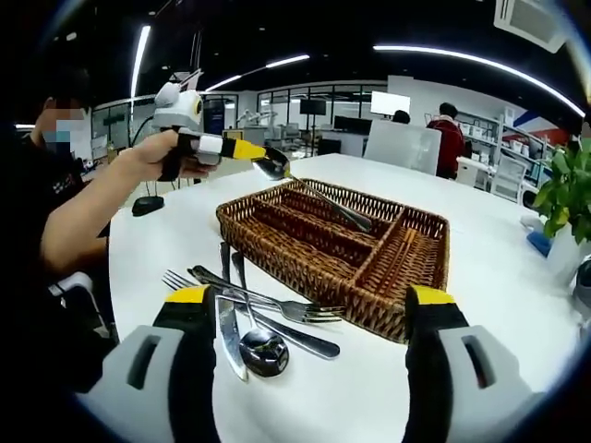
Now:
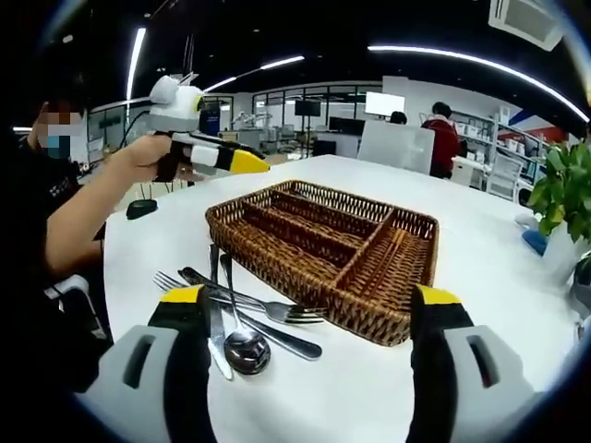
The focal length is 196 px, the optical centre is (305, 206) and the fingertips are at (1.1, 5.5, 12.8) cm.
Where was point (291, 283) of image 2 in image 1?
[307, 282]
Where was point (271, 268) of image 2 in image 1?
[287, 266]
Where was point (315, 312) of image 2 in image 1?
[331, 311]
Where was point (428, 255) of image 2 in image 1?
[439, 254]
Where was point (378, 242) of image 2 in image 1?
[390, 241]
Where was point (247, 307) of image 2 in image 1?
[262, 307]
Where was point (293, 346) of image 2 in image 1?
[310, 346]
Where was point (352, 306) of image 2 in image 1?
[370, 305]
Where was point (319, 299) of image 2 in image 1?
[337, 298]
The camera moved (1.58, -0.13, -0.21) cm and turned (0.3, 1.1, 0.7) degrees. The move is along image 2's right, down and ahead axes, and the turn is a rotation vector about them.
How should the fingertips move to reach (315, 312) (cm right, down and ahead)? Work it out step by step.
Same point in image 1: (331, 311)
Lens distortion: too large to triangulate
Depth by eye ~ 19.3 cm
Right of the camera ~ 1.1 cm
Down from the camera ~ 11.7 cm
From the fingertips = (right, down, depth) - fingertips = (1.1, 11.7, 19.3) - (1.1, 5.5, 12.8) = (0.0, 6.2, 6.5) cm
Between the fingers? no
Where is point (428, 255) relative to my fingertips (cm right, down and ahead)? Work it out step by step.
Same point in image 1: (439, 254)
Lens distortion: too large to triangulate
Depth by eye ~ 25.0 cm
Right of the camera ~ 18.8 cm
Down from the camera ~ 7.4 cm
From the fingertips = (right, down, depth) - fingertips = (18.8, 7.4, 25.0) - (1.1, 5.5, 12.8) = (17.7, 1.9, 12.2) cm
Between the fingers? no
